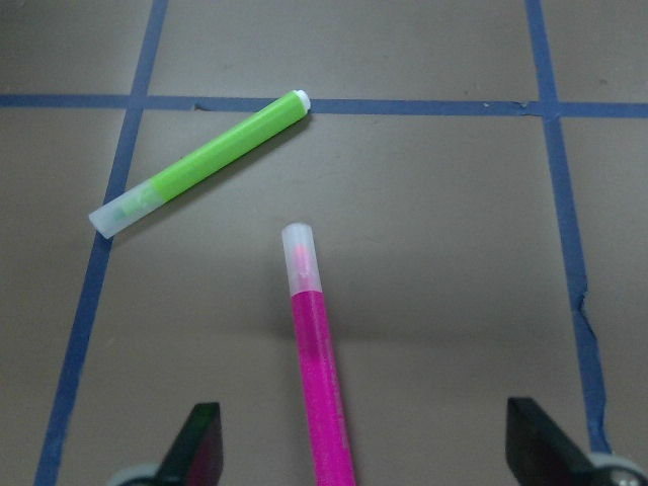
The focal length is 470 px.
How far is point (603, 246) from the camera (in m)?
0.234
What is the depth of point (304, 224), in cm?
24.7
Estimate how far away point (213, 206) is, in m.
0.253
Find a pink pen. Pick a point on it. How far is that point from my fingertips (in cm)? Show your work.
Where the fingertips would meet: at (360, 412), depth ≈ 16.0 cm
Pink pen: at (327, 427), depth ≈ 19.8 cm
Forward = object depth - fingertip depth = 19.8 - 16.0 = 3.8 cm
Right of the fingertips ≈ -1.1 cm
Down from the fingertips ≈ 2.0 cm
Total distance = √(forward² + right² + down²) = √(3.8² + (-1.1)² + 2.0²) = 4.4 cm
